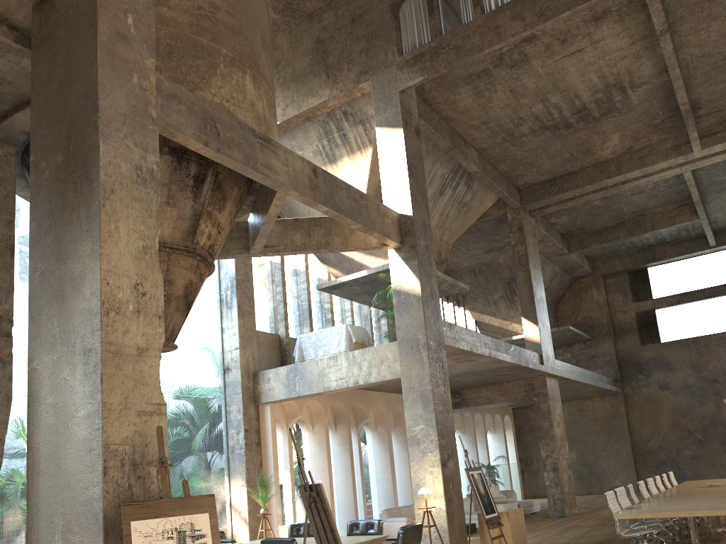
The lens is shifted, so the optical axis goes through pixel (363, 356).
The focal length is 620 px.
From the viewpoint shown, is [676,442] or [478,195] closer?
[478,195]

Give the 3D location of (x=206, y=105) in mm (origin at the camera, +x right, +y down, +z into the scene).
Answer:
(-1954, -3131, 7787)

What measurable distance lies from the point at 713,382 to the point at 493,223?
11.1 meters

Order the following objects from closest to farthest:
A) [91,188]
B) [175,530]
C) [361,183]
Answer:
[175,530]
[91,188]
[361,183]

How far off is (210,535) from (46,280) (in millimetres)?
2724

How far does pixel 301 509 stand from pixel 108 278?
4421 cm

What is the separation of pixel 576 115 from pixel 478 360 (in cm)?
624

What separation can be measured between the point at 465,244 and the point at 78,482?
17538mm

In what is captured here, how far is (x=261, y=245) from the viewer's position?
11.0 meters

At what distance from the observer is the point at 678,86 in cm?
1278

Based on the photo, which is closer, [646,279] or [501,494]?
[646,279]

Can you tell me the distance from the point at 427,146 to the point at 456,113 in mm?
1059

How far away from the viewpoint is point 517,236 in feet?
59.4

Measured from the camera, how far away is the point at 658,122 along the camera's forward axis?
15.2 metres

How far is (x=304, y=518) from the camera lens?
47.7 meters

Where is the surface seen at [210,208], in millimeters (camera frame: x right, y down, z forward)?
(-2166, -2104, 8875)

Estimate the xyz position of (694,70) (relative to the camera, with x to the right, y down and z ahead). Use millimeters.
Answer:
(7032, -6067, 13219)

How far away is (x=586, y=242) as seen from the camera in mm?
22379

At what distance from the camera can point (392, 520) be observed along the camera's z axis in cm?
1481

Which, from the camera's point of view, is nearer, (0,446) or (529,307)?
(0,446)

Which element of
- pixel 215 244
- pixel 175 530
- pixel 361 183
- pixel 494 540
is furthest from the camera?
pixel 361 183

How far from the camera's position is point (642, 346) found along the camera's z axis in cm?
2477

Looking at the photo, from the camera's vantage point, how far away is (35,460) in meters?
5.30
